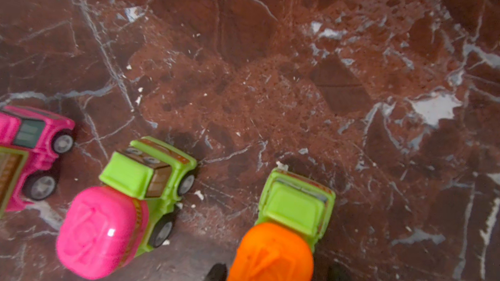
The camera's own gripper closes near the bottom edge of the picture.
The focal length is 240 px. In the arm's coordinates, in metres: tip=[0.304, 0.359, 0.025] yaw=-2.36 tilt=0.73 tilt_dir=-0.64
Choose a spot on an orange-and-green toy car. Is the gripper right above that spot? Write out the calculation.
Orange-and-green toy car: pixel (269, 277)
Going straight down, the gripper lands at: (271, 275)
Gap right in the image ≈ 0.004 m
Gap up in the image ≈ 0.005 m
Image right, in the arm's axes = (cos(yaw), sin(yaw)) = (cos(-2.36), sin(-2.36)) = (-0.710, -0.704)
Image up, in the arm's axes = (-sin(yaw), cos(yaw)) = (0.704, -0.710)
Move = gap right × image right + gap up × image up = 0.004 × (-0.710, -0.704) + 0.005 × (0.704, -0.710) = (0.001, -0.006) m
Target = tip + move = (0.304, 0.359) + (0.001, -0.006) = (0.305, 0.353) m
Distance to move = √(0.001² + (-0.006)²) = 0.006 m
Lined up (within 0.02 m)? 0.006 < 0.02, so yes
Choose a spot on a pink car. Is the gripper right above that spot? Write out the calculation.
Pink car: pixel (24, 128)
Going straight down, the gripper lands at: (271, 275)
Gap right in the image ≈ -0.111 m
Gap up in the image ≈ 0.058 m
Image right, in the arm's axes = (cos(yaw), sin(yaw)) = (cos(-2.36), sin(-2.36)) = (-0.710, -0.704)
Image up, in the arm's axes = (-sin(yaw), cos(yaw)) = (0.704, -0.710)
Move = gap right × image right + gap up × image up = -0.111 × (-0.710, -0.704) + 0.058 × (0.704, -0.710) = (0.120, 0.037) m
Target = tip + move = (0.304, 0.359) + (0.120, 0.037) = (0.424, 0.396) m
Distance to move = √(0.120² + 0.037²) = 0.126 m
Lined up (within 0.02 m)? 0.126 ≥ 0.02, so no
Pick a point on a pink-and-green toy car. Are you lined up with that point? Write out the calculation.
Pink-and-green toy car: pixel (119, 220)
Going straight down, the gripper lands at: (271, 275)
Gap right in the image ≈ -0.052 m
Gap up in the image ≈ 0.020 m
Image right, in the arm's axes = (cos(yaw), sin(yaw)) = (cos(-2.36), sin(-2.36)) = (-0.710, -0.704)
Image up, in the arm's axes = (-sin(yaw), cos(yaw)) = (0.704, -0.710)
Move = gap right × image right + gap up × image up = -0.052 × (-0.710, -0.704) + 0.020 × (0.704, -0.710) = (0.051, 0.022) m
Target = tip + move = (0.304, 0.359) + (0.051, 0.022) = (0.355, 0.381) m
Distance to move = √(0.051² + 0.022²) = 0.056 m
Lined up (within 0.02 m)? 0.056 ≥ 0.02, so no
